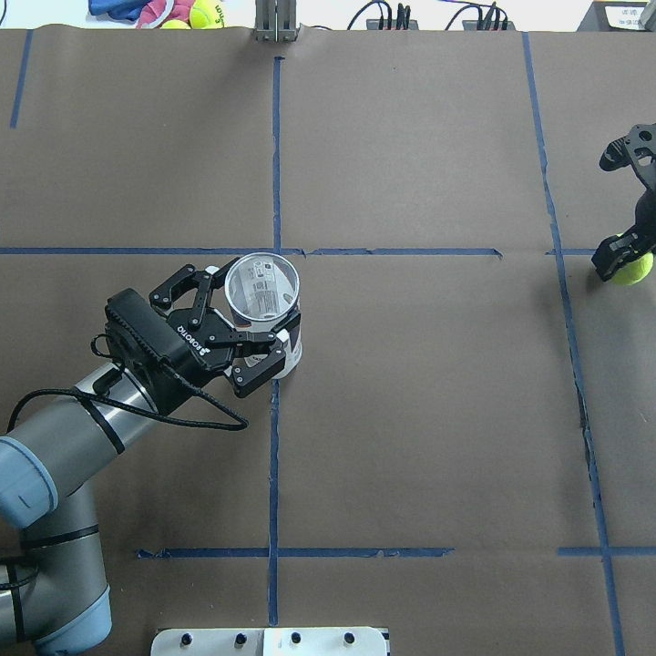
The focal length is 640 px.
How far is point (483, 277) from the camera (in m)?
0.888
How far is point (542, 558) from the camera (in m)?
0.758
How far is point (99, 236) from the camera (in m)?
0.902
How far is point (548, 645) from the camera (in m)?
0.722
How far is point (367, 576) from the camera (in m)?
0.747
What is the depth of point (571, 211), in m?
0.926
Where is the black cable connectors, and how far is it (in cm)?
(492, 18), 112.2 cm
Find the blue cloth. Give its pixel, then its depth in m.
(120, 11), 1.179 m
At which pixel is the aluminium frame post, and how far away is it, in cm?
(274, 19), 99.1 cm
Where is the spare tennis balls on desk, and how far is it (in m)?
(204, 14), 1.110 m
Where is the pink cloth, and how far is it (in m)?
(181, 9), 1.154 m
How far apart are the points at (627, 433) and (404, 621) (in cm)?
36.9
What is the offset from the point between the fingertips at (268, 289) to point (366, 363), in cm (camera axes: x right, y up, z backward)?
12.4, -8.7, -16.7
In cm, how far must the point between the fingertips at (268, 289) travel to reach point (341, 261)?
24.7
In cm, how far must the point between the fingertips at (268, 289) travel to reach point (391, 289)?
26.7
